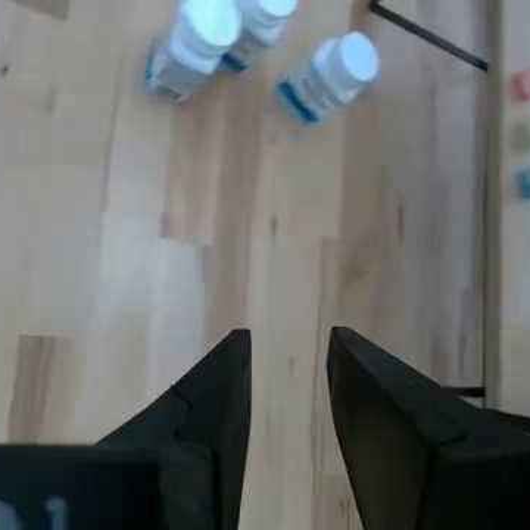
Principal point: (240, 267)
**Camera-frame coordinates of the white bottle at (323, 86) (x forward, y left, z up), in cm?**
(39.6, -5.9, 15.4)

